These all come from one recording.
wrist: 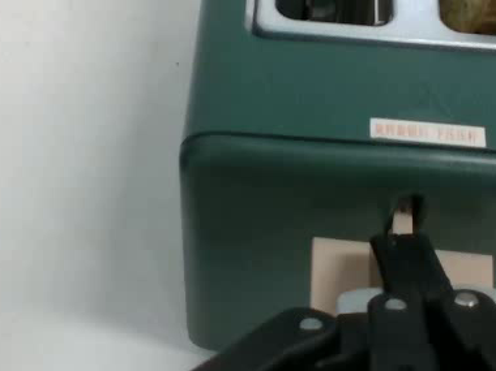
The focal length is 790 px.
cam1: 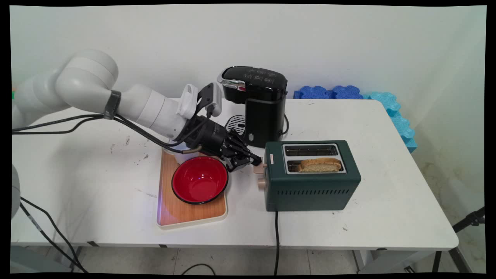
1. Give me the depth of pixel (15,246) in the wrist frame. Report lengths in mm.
358
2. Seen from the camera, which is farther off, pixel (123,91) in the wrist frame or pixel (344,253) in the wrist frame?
pixel (123,91) in the wrist frame
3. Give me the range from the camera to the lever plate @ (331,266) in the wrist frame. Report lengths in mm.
213
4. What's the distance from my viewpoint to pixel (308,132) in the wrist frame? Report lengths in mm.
201
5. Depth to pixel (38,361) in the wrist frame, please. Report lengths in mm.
330
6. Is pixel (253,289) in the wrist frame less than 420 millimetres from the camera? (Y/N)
Y
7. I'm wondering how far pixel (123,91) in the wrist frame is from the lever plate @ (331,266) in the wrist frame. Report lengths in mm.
224
